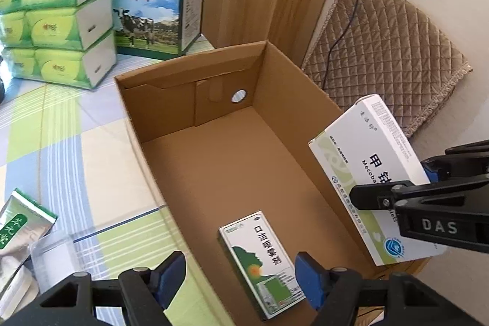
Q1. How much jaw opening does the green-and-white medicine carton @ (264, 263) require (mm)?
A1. Something like 56 millimetres.

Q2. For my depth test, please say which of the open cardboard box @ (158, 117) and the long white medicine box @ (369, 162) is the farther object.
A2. My answer is the open cardboard box.

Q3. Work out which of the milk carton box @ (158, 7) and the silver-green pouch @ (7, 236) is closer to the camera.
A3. The closer one is the silver-green pouch.

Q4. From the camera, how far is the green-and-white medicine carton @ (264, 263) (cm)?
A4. Looks like 28.9 centimetres.

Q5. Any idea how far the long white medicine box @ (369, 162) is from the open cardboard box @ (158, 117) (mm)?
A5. 279 millimetres

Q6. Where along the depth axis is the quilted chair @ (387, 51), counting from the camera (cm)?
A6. Around 56.9 centimetres.

